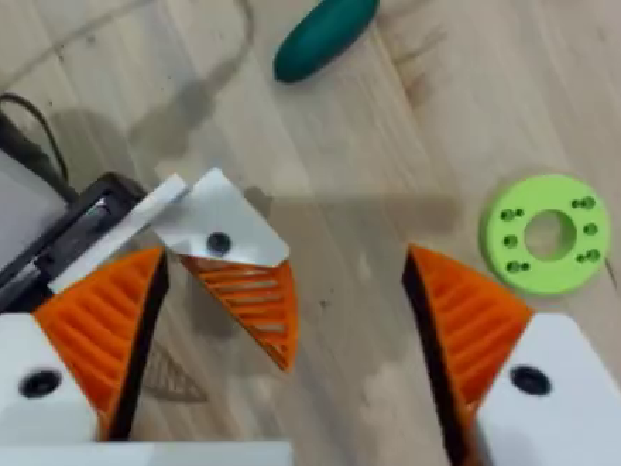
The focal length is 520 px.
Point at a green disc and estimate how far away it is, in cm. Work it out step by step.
Pixel: (559, 195)
Endpoints: (480, 235), (610, 235)
Size in the image = 610 − 480 = 130 px
True size ≈ 9.3 cm
Distance from the camera = focal length × true size ÷ size in the image = 520 × 9.3 ÷ 130 = 37.2 cm
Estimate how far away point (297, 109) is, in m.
0.39
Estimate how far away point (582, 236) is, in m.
0.38
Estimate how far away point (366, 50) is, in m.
0.39
